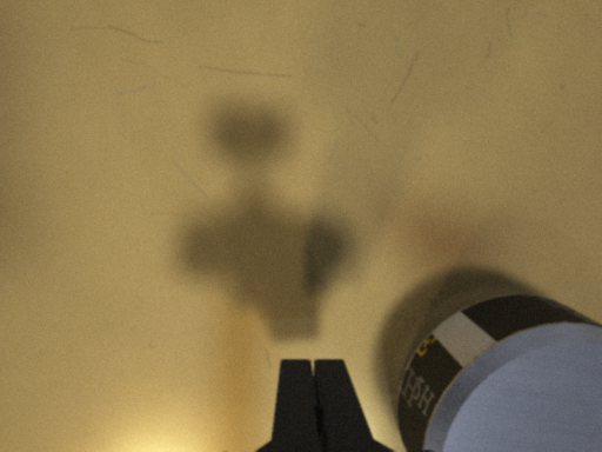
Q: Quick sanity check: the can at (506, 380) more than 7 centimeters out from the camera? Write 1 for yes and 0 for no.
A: 1
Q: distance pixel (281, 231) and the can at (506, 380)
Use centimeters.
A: 8.4 centimeters
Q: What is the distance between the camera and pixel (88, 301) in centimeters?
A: 15.3 centimeters
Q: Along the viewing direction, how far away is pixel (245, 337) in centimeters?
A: 16.1 centimeters
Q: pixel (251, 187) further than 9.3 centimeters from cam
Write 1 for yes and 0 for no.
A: 1
